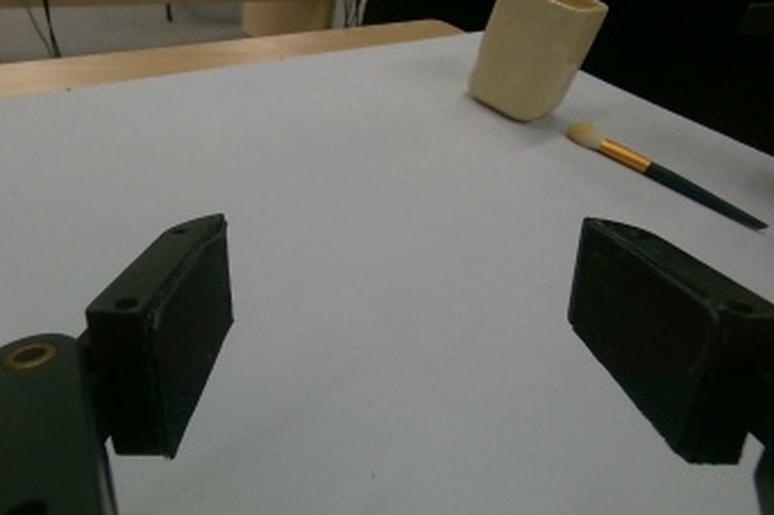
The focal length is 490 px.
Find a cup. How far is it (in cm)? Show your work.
Location: (543, 26)
Endpoints: (486, 32), (577, 68)
Apparent span = sqrt((577 - 486)^2 + (68 - 32)^2) = 98 px
Actual span: about 9.1 cm
Distance from the camera = focal length * actual span / apparent span = 490 * 9.1 / 98 = 45.5 cm
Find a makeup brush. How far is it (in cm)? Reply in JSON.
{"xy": [584, 134], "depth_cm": 47.1}
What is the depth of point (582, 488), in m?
0.209
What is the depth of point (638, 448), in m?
0.231
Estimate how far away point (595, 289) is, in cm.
9.8
